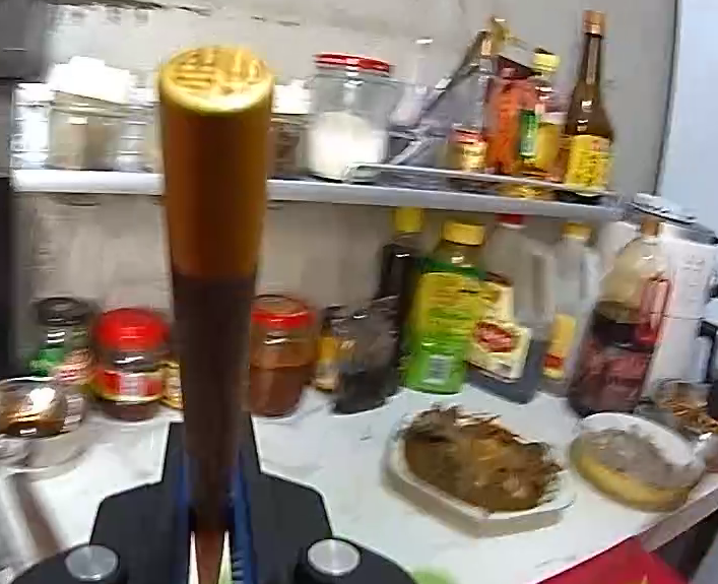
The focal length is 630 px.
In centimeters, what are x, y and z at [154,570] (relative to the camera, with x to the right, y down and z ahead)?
(-2.7, 3.9, 7.7)

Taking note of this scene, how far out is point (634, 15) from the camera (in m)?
0.966

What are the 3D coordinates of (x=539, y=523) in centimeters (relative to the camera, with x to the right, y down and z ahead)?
(20.3, 24.0, 61.9)

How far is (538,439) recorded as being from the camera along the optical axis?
79.9cm

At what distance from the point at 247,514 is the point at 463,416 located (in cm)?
69.6

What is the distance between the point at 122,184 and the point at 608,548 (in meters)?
0.600

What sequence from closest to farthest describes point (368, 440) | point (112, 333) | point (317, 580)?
point (317, 580) → point (112, 333) → point (368, 440)

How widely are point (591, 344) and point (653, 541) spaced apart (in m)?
0.302

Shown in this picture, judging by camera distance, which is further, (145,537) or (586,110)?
(586,110)

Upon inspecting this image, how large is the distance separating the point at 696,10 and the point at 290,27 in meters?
0.822

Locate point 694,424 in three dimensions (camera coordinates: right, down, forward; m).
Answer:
(0.501, 0.184, 0.808)

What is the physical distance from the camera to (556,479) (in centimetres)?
66.1

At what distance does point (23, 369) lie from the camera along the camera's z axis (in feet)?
2.096

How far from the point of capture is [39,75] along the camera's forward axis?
21.62 inches

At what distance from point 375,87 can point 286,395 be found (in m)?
0.368

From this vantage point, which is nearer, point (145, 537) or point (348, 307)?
point (145, 537)

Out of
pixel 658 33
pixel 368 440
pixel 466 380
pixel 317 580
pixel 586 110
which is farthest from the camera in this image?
pixel 658 33

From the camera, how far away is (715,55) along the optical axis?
3.140 ft

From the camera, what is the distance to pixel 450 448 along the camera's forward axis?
0.669m

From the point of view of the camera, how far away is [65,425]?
0.555 m

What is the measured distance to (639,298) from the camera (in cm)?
82.7

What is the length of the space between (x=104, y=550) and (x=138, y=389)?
612 millimetres
